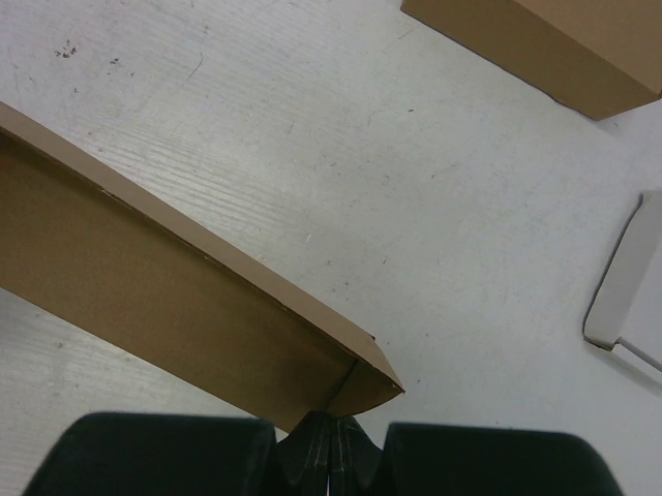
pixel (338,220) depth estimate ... 26.1 centimeters.
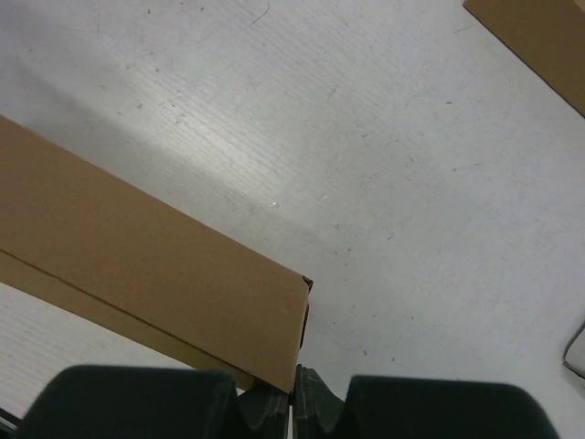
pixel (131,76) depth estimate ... 21.8 centimeters.
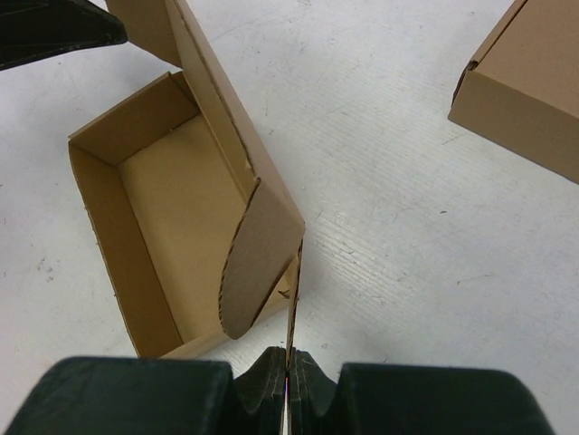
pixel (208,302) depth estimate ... 25.2 centimeters.
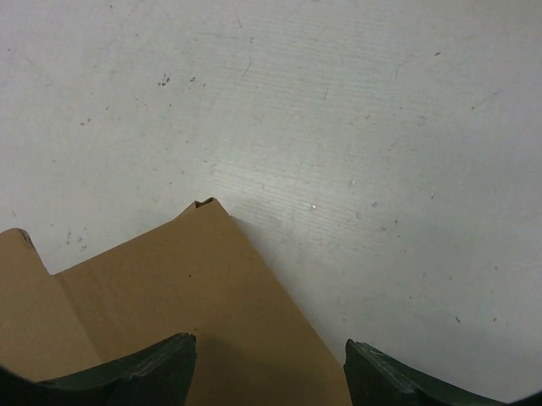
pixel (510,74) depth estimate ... 23.2 centimeters.
